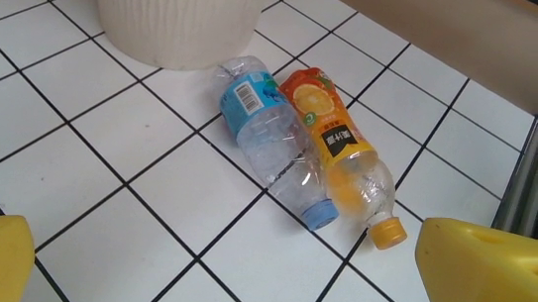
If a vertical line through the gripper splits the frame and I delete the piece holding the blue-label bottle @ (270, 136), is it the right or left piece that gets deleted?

Right.

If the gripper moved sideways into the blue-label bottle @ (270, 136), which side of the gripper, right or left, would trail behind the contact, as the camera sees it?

Left.

